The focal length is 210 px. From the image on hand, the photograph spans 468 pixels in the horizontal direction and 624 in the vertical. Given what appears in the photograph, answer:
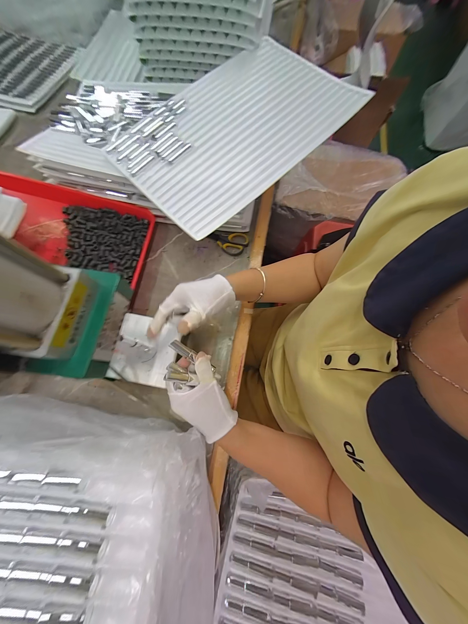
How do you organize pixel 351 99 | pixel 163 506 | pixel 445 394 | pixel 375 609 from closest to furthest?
pixel 445 394 < pixel 163 506 < pixel 375 609 < pixel 351 99

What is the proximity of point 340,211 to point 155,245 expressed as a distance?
0.72m

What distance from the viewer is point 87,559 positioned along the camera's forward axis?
0.24m

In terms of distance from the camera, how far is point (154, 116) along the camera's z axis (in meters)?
0.45

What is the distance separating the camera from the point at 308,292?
395 millimetres

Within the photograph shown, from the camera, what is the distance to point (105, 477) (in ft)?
0.85

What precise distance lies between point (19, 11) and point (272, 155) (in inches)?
46.22

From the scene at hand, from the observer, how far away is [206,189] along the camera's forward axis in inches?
15.97

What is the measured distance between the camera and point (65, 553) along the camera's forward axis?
0.24 m

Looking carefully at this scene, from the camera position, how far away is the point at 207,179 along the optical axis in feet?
1.36

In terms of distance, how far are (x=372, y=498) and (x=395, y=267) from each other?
0.22 metres

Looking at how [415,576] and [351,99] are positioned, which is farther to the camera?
[351,99]

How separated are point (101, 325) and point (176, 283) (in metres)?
0.30

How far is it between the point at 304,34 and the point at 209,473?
2.02 m

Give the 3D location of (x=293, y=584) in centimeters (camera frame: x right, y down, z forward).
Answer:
(10.7, 49.3, 37.4)

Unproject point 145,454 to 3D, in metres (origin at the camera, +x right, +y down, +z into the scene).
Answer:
(-0.109, 0.176, 0.256)

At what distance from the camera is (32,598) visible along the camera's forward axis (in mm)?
229

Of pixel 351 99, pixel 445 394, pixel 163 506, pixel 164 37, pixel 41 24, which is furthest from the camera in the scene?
pixel 41 24

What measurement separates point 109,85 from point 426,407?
0.88 metres

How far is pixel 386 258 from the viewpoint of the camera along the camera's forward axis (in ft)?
0.69

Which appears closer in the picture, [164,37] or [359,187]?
[164,37]

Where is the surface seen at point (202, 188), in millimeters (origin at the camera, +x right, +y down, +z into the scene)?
(-63, -243, 407)
